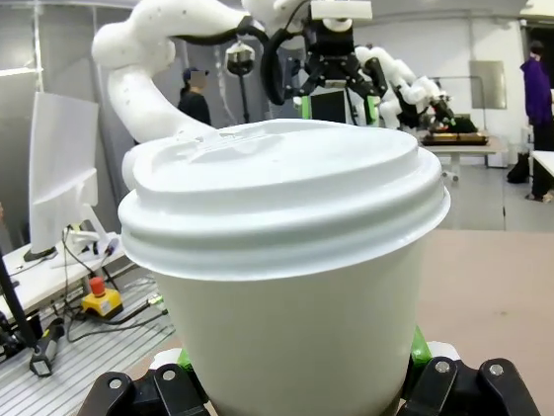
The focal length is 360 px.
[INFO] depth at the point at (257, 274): 6.0 cm
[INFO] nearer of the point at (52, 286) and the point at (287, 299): The point at (287, 299)
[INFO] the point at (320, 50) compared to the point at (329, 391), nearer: The point at (329, 391)
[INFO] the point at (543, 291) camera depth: 41.2 cm
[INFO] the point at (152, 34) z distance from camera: 68.6 cm
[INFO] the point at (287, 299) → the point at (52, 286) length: 88.8 cm
